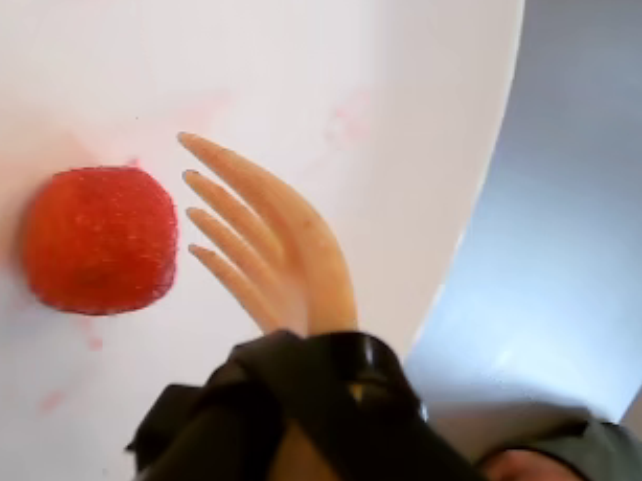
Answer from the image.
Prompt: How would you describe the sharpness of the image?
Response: Somewhat soft and slightly blurry

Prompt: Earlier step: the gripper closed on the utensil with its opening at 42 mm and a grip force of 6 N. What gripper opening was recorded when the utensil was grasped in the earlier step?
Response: 42 mm

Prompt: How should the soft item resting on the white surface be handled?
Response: Gently, to avoid crushing it

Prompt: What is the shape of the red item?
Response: Rounded, with a somewhat squared outline

Prompt: What's the z-distance of the surface at [34, 222] from the camera in centimetres?
Response: 17.4 centimetres

Prompt: How far away does the strawberry at pixel [99, 239] sit from the point where this was shot in centimetres?
Response: 16.9 centimetres

